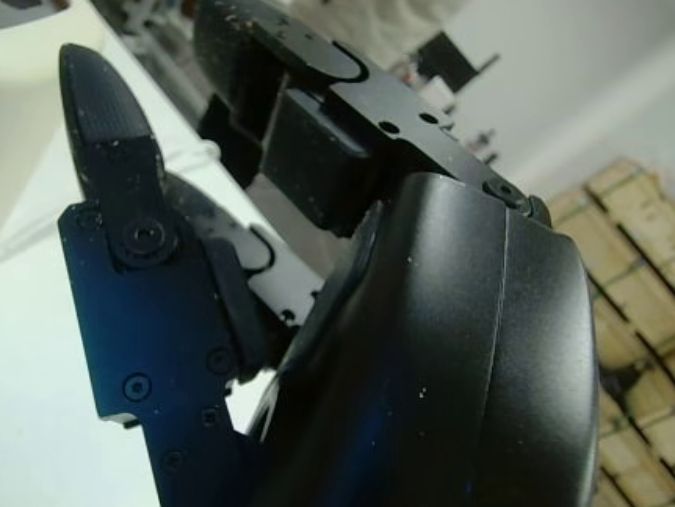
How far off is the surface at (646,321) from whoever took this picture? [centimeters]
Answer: Approx. 275.5cm
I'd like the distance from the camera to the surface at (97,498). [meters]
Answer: Approx. 0.234m
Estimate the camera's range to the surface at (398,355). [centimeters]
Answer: Approx. 6.2cm
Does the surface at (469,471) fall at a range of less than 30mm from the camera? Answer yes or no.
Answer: No
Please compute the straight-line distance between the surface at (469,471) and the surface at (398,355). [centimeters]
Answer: Approx. 1.6cm
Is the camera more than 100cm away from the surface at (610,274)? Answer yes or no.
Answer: Yes
